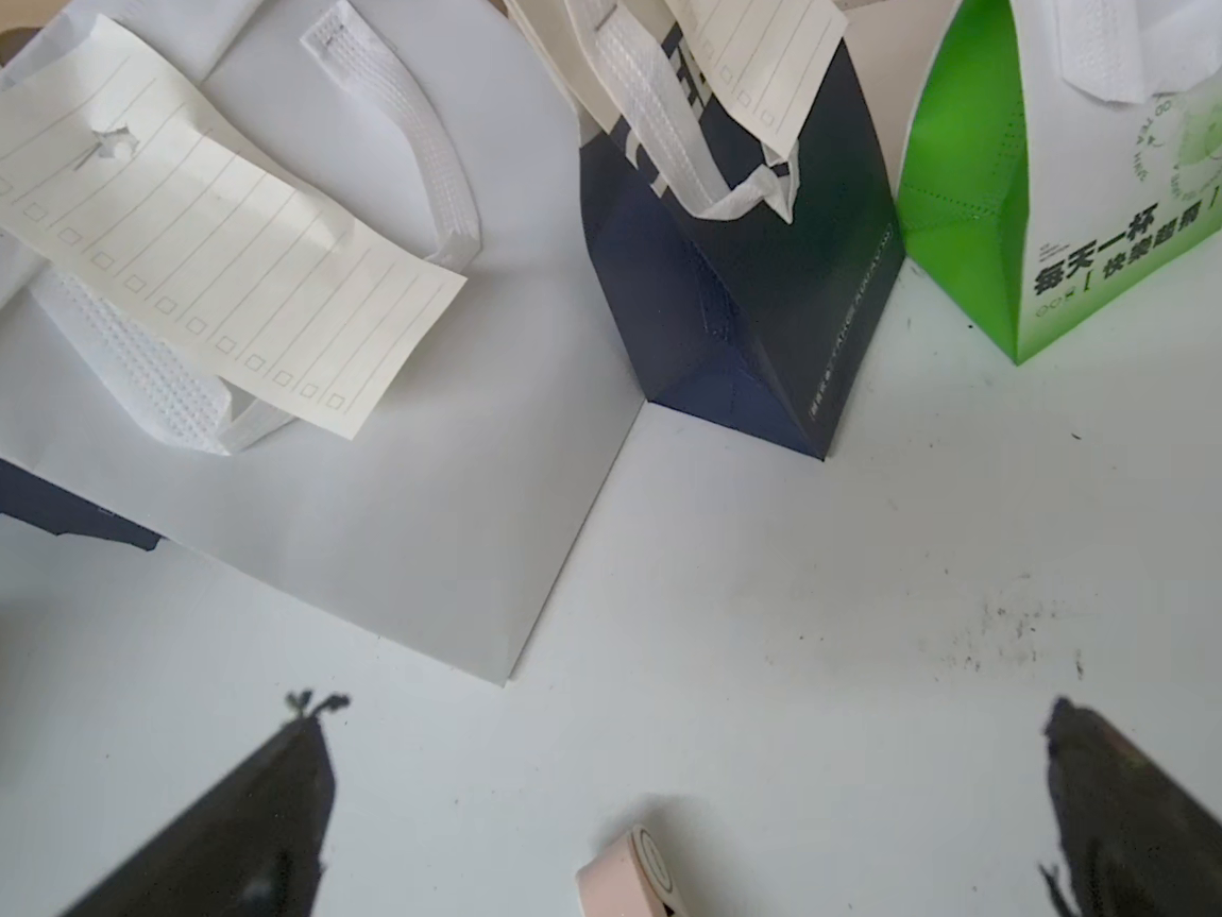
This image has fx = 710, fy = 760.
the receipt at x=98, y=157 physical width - 2.3 in
